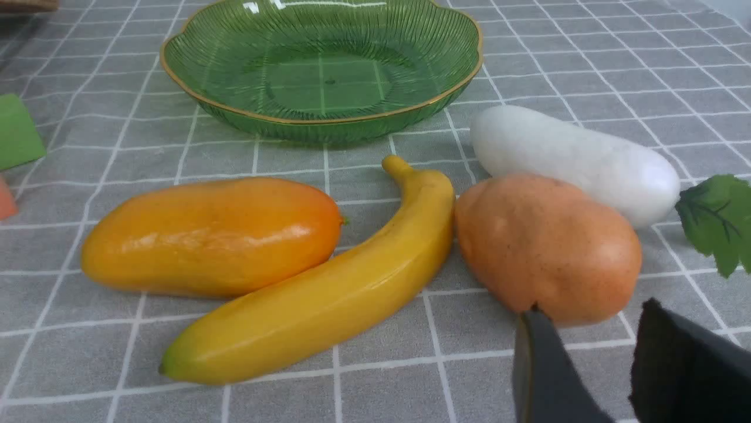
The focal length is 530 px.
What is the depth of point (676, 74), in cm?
46.5
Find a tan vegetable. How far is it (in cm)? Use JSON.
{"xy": [545, 247], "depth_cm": 22.4}
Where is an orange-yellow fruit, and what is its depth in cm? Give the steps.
Location: (211, 235)
Edges: (81, 249), (340, 229)
Size in the image = √((340 − 81)² + (249 − 229)²) = 260 px
Actual size ≈ 11.9 cm
Depth = focal length × actual size / size in the image = 530 × 11.9 / 260 = 24.3 cm
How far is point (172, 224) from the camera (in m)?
0.242
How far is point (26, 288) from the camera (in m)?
0.279
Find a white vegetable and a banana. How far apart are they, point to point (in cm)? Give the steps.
White vegetable: pixel (575, 158), depth ≈ 28.9 cm
Banana: pixel (328, 294), depth ≈ 23.6 cm
Gap across the image ≈ 14.4 cm
Depth gap = 28.9 − 23.6 = 5.3 cm
Total distance = √(gap across the image² + depth gap²) = √(14.4² + 5.3²) = 15.3 cm
